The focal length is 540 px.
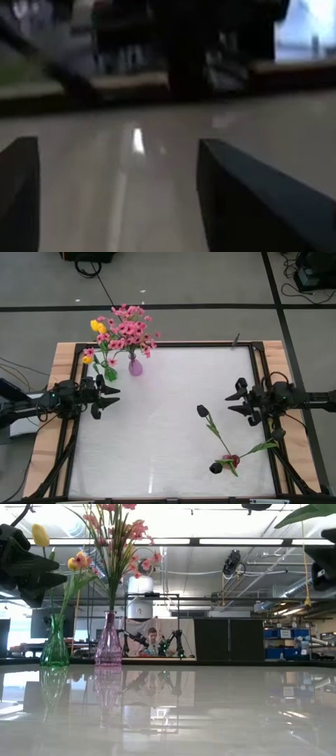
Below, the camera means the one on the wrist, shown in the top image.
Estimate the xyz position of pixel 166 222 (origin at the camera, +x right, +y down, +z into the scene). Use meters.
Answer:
(-0.003, 0.083, 0.483)

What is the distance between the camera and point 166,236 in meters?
0.464

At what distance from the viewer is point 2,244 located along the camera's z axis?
0.072m

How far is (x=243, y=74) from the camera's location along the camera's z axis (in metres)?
0.781

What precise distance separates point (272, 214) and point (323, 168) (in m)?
0.496

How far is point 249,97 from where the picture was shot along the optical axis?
2.498 ft

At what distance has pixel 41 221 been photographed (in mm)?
498

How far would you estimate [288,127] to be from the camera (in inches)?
25.80

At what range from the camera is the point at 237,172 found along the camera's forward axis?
0.093 meters

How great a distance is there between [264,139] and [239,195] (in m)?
0.550

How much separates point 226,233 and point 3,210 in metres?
0.041

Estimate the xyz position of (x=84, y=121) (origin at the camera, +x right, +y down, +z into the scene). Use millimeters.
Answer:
(-116, -7, 736)

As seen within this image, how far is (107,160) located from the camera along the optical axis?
610mm

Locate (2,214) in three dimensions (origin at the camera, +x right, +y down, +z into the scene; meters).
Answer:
(-0.022, 0.012, 0.071)

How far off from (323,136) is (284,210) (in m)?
0.568

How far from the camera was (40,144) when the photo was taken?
67.4 centimetres

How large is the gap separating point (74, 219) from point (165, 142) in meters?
0.183
